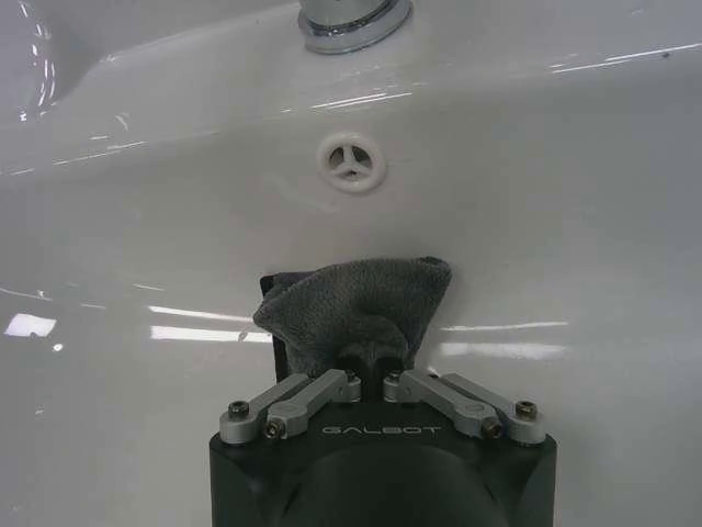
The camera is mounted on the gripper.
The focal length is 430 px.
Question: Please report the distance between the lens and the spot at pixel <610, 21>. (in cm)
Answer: 13.4

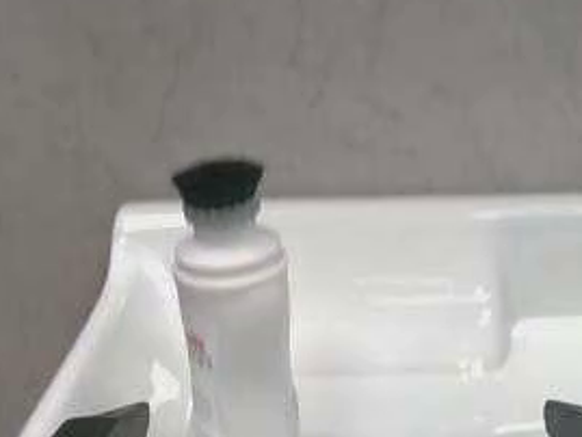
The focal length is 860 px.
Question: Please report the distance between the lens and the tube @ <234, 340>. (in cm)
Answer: 28.3

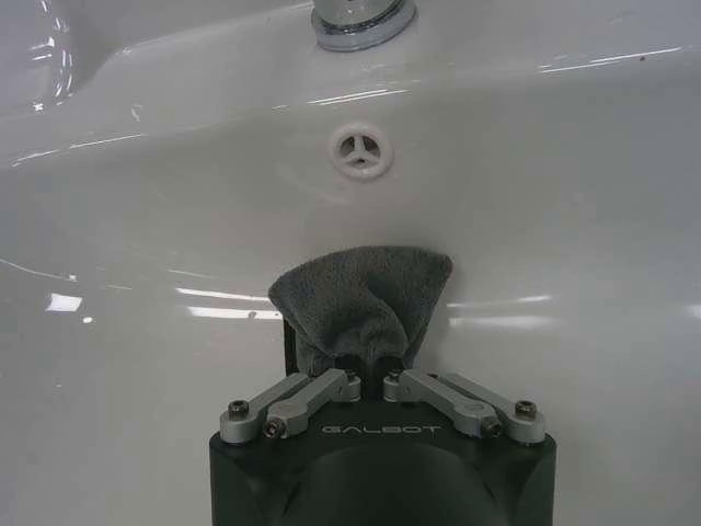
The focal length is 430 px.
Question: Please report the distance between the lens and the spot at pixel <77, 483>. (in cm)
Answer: 24.8

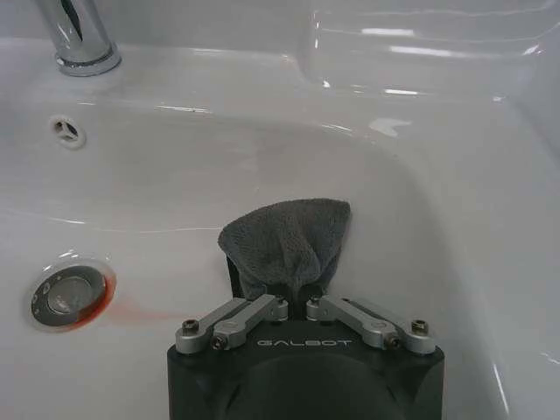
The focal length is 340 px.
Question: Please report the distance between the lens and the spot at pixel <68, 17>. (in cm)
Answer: 23.9

